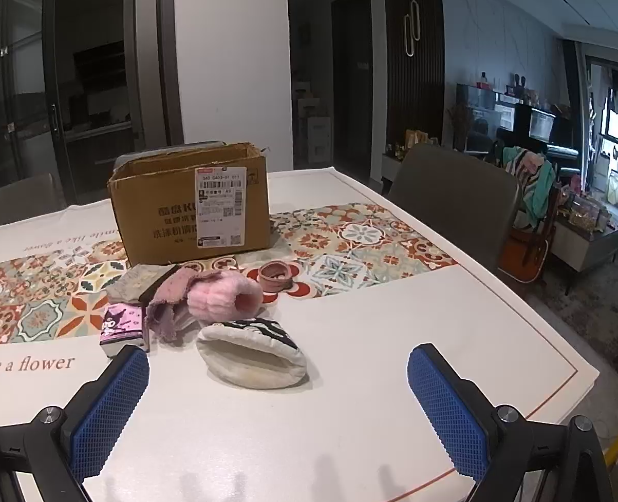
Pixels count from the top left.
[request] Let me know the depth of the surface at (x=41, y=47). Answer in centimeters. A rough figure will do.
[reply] It's 97 cm away.
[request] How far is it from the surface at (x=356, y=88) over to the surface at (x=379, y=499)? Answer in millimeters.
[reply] roughly 3432 mm
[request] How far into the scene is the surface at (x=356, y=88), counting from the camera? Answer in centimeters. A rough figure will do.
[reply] Around 300 cm.
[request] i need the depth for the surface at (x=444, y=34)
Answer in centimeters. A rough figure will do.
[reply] Approximately 231 cm.
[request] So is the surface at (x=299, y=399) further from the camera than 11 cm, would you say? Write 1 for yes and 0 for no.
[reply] 1
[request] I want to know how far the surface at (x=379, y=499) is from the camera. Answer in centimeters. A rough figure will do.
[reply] 18 cm.
